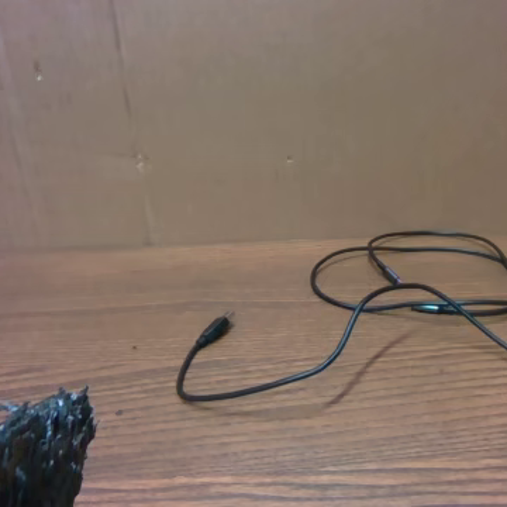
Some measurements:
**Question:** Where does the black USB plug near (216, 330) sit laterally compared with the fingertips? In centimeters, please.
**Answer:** left by 9.7cm

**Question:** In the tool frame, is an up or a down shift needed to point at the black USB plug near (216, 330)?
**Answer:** down

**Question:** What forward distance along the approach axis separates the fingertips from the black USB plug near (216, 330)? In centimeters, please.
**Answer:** 28.9cm

